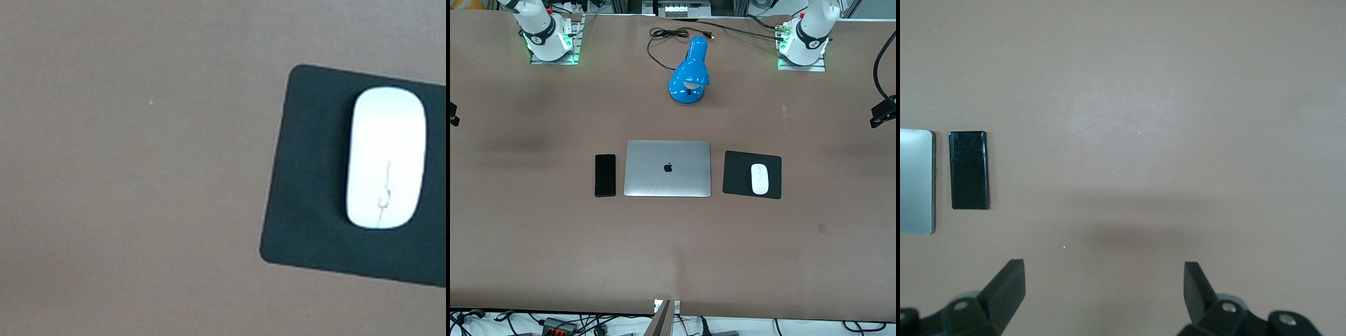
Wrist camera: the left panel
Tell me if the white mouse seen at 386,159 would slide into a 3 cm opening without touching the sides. No
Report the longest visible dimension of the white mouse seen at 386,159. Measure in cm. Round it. Roughly 11 cm
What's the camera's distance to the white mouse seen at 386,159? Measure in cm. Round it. Roughly 56 cm
